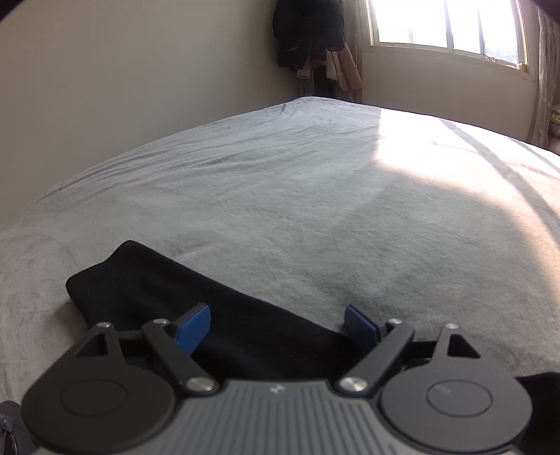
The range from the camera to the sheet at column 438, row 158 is 0.39 meters.
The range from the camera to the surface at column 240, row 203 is 0.29 meters.
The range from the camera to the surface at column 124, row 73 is 0.95 meters.
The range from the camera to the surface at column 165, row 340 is 0.08 meters.
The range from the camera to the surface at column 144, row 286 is 0.17 meters.
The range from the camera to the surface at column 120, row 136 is 1.08 meters.
